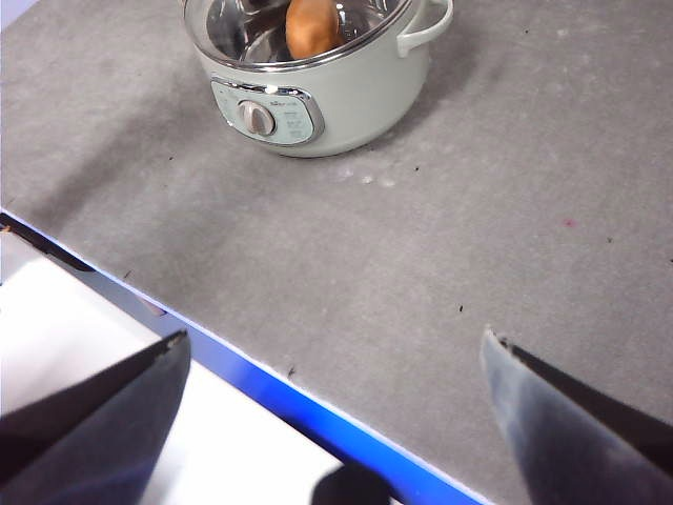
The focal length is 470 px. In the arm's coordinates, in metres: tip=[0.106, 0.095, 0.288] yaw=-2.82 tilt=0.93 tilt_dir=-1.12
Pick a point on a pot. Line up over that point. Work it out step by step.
Pot: pixel (358, 95)
Where the gripper would land: (398, 472)
Error right in the picture ≈ -0.017 m
Error up in the picture ≈ 0.319 m
Picture right, in the arm's axes = (cos(yaw), sin(yaw)) = (cos(-2.82), sin(-2.82)) = (-0.949, -0.316)
Picture up, in the arm's axes = (-sin(yaw), cos(yaw)) = (0.316, -0.949)
Move = error right · picture right + error up · picture up = -0.017 · (-0.949, -0.316) + 0.319 · (0.316, -0.949) = (0.117, -0.297) m
Goal = tip + move = (0.106, 0.095) + (0.117, -0.297) = (0.223, -0.202) m
Length of the move = √(0.117² + (-0.297)²) = 0.319 m
Lined up before moving (within 0.02 m)? 0.319 ≥ 0.02, so no
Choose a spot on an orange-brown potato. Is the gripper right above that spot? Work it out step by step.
Orange-brown potato: pixel (312, 26)
Where the gripper would land: (398, 472)
Error right in the picture ≈ -0.063 m
Error up in the picture ≈ 0.410 m
Picture right, in the arm's axes = (cos(yaw), sin(yaw)) = (cos(-2.82), sin(-2.82)) = (-0.949, -0.316)
Picture up, in the arm's axes = (-sin(yaw), cos(yaw)) = (0.316, -0.949)
Move = error right · picture right + error up · picture up = -0.063 · (-0.949, -0.316) + 0.410 · (0.316, -0.949) = (0.189, -0.369) m
Goal = tip + move = (0.106, 0.095) + (0.189, -0.369) = (0.295, -0.274) m
Length of the move = √(0.189² + (-0.369)²) = 0.415 m
Lined up (within 0.02 m)? 0.415 ≥ 0.02, so no
